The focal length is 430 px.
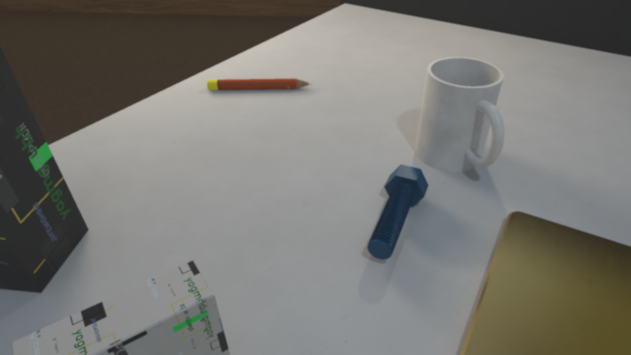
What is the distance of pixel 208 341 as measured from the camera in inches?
9.11

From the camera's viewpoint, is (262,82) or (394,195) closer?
(394,195)

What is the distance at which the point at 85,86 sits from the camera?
7.479ft

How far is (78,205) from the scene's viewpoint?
0.393 m

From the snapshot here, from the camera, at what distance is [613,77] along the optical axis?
0.581m

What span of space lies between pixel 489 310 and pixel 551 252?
0.080 m

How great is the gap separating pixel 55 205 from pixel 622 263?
42.4 centimetres

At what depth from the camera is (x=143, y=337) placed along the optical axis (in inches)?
7.93

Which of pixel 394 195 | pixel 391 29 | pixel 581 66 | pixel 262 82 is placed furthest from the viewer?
pixel 391 29

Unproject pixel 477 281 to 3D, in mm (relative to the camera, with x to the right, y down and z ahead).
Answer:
(120, 77, 319)

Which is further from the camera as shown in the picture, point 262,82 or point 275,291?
point 262,82

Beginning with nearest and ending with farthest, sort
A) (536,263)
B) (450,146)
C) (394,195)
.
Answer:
(536,263) < (394,195) < (450,146)

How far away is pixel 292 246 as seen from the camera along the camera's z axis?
1.146ft

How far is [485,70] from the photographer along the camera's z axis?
411 mm

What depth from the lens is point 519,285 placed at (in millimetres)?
301

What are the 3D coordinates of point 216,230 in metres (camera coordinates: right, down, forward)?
(-0.084, 0.045, 0.365)

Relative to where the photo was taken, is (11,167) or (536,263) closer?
(11,167)

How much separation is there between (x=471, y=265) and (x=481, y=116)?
138 mm

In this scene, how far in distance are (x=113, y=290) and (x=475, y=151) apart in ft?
1.089

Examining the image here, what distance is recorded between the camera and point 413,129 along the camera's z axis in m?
0.487

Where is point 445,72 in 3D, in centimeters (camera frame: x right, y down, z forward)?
(12.9, -10.4, 42.5)

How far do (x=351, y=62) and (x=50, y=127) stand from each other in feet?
5.993

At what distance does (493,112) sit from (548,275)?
0.450 ft
